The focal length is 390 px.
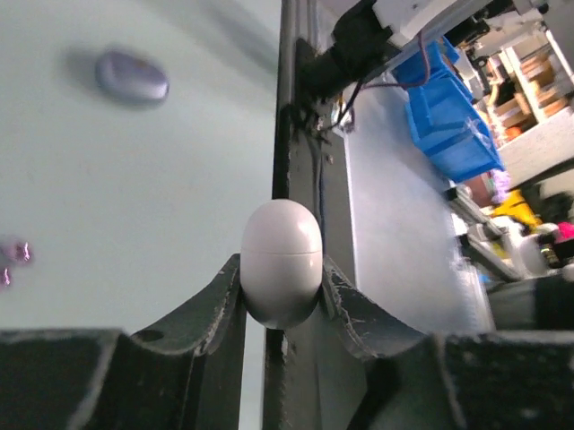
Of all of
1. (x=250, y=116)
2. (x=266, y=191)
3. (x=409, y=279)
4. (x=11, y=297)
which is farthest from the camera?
(x=409, y=279)

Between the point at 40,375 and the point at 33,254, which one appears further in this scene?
the point at 33,254

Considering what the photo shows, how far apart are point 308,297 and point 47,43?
344 millimetres

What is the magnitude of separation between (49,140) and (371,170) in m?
0.49

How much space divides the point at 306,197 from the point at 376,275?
0.501 ft

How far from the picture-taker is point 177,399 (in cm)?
5.3

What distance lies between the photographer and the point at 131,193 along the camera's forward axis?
12.77 inches

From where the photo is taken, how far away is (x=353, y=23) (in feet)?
1.64

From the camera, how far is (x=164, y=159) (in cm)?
36.5

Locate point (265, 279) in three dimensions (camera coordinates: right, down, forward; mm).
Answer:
(-6, 18, 107)

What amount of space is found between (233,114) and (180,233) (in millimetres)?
187

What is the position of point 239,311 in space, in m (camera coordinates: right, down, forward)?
(-0.014, 0.027, 0.110)

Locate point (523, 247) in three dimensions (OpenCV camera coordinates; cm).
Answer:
(56.0, 7.8, 90.6)

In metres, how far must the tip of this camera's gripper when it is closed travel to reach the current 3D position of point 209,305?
0.06

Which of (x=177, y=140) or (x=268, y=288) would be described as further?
(x=177, y=140)

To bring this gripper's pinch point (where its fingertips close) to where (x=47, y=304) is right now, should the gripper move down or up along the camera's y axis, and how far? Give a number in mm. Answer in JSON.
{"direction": "down", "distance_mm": 39}

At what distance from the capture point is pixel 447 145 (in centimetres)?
82.9

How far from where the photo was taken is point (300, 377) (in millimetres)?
368

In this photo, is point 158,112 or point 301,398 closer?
point 301,398

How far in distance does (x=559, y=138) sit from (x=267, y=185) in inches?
117.32

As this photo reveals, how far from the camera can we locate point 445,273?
0.71m

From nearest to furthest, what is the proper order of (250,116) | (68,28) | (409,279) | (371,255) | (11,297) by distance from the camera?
(11,297) < (68,28) < (250,116) < (371,255) < (409,279)

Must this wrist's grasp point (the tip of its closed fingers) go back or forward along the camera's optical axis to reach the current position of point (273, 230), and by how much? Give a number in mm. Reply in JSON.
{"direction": "back", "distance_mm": 39}

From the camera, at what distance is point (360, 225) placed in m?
0.56

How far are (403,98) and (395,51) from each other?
1.549ft

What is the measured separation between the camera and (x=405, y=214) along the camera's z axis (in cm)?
69.0

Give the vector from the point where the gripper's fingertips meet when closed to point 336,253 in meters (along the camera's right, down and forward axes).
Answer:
(0.064, 0.029, 0.338)
